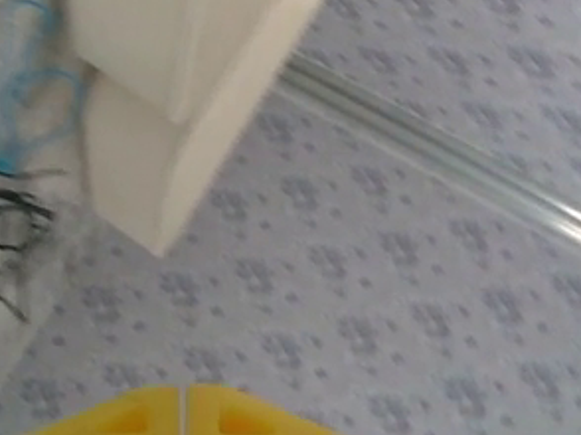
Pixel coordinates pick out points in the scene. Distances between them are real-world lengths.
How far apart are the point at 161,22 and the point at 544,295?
0.738 metres

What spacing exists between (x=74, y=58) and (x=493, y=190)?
2.139 ft

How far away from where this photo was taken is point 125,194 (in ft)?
1.822

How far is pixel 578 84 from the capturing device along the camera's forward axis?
0.792 meters

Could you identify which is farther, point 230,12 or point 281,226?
point 281,226

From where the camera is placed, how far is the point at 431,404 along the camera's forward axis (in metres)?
0.885

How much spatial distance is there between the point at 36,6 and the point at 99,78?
12.2 centimetres

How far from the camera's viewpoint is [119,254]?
86.3cm

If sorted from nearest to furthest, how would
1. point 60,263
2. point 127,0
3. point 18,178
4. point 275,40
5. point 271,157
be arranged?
point 127,0, point 18,178, point 60,263, point 275,40, point 271,157

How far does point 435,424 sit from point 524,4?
441mm

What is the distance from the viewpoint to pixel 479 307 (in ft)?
3.059

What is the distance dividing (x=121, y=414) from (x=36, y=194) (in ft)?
1.477

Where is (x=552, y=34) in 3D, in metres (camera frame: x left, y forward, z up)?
(-0.241, 0.751, 0.171)

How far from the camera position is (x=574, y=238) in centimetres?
97.8

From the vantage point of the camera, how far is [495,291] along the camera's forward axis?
0.943 meters

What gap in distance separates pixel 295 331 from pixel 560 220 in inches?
13.61

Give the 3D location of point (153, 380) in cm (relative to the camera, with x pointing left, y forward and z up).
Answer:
(14.6, 82.7, -17.1)

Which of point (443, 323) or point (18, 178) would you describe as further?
point (443, 323)

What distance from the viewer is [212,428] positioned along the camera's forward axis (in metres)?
0.081

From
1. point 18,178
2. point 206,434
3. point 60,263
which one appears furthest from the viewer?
point 60,263

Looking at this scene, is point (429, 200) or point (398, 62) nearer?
point (398, 62)

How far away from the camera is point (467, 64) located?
83.8 centimetres

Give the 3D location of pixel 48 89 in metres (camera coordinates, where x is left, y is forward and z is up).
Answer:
(0.137, 0.420, 0.071)
